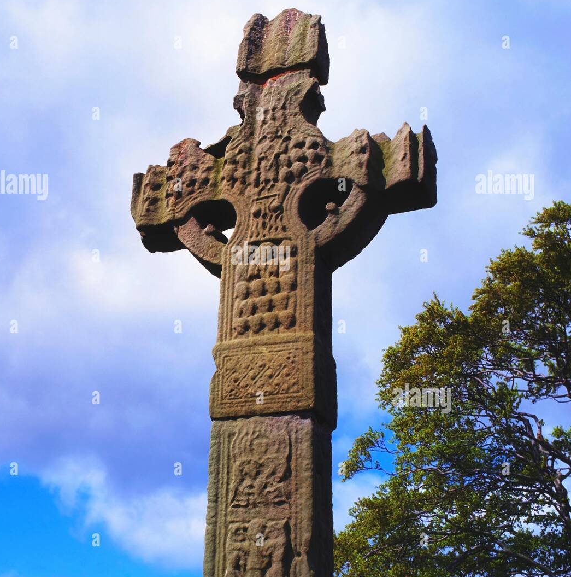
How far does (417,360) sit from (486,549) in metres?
3.25

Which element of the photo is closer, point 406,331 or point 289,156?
point 289,156

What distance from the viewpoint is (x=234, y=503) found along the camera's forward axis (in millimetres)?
4035

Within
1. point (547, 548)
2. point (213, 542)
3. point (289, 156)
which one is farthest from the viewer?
point (547, 548)

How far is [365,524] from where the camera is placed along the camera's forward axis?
1279 centimetres

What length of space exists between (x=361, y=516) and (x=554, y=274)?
16.8ft

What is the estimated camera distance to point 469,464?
12.7 meters

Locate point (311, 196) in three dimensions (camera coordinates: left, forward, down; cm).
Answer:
(-16, 466, -56)

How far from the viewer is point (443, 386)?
13205 mm

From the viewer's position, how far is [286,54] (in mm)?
5071

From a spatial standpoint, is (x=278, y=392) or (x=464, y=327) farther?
(x=464, y=327)

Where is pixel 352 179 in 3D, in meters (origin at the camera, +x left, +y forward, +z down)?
(-0.39, 4.50, -0.64)

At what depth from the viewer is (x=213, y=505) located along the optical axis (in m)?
4.11

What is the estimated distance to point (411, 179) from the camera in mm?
4407

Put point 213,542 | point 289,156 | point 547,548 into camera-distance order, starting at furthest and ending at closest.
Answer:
point 547,548 > point 289,156 > point 213,542

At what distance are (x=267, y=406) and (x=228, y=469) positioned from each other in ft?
1.31

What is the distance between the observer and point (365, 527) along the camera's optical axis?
12798 mm

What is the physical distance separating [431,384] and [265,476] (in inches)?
381

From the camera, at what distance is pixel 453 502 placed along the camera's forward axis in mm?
12675

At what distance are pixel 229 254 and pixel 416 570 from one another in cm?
949

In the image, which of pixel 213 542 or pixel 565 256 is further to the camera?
pixel 565 256

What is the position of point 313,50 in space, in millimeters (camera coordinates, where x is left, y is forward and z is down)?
(-181, 4956, -1543)

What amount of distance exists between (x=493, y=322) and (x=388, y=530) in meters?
3.92
